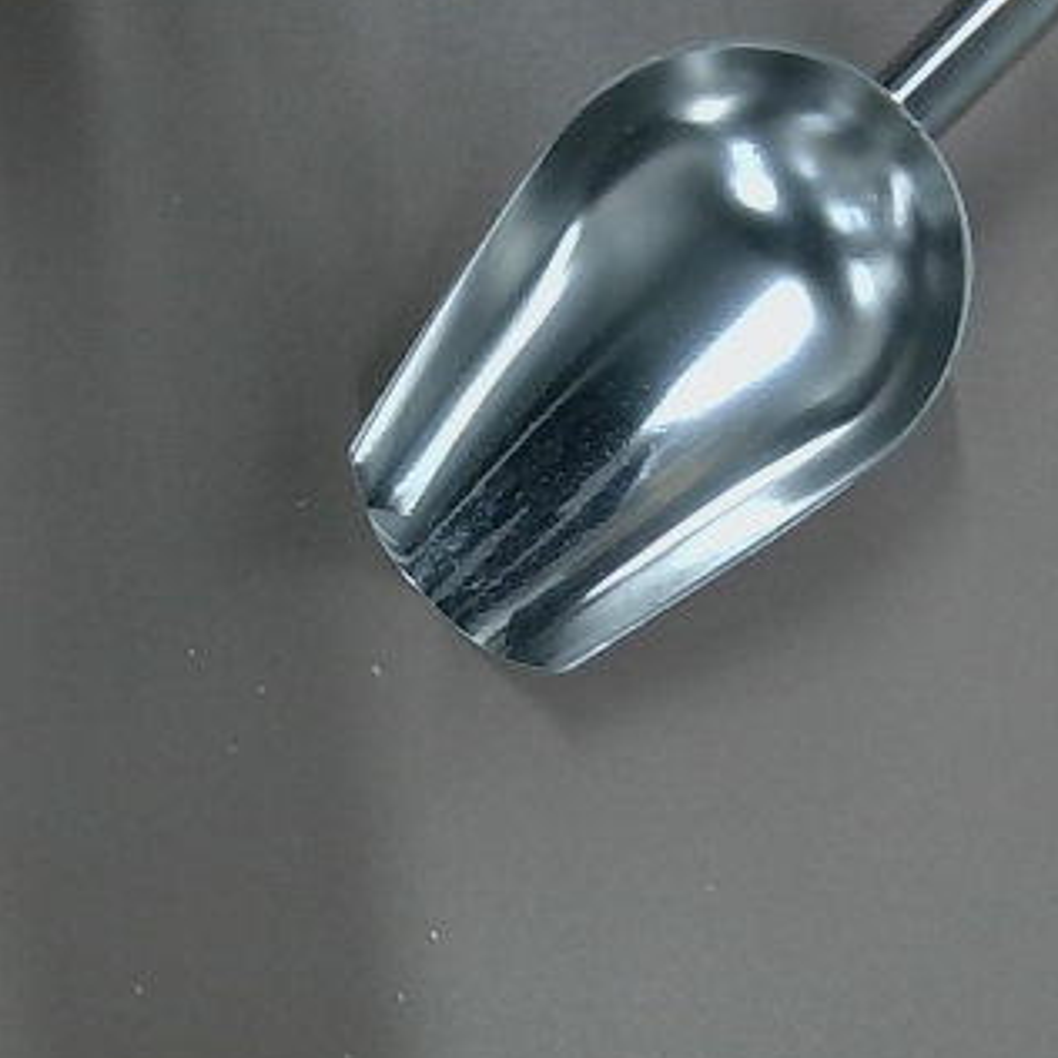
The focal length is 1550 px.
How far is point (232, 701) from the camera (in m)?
0.363
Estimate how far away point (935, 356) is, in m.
0.322
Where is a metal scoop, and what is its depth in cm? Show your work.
Location: (708, 313)
Opposite edges: (666, 57), (965, 289)
Span in pixels = sqrt((965 - 666)^2 + (289 - 57)^2) = 378 px
Physical span ≈ 8.0 cm
Distance from the camera = focal length * physical span / span in pixels = 1550 * 8.0 / 378 = 32.8 cm
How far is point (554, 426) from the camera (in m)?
0.340
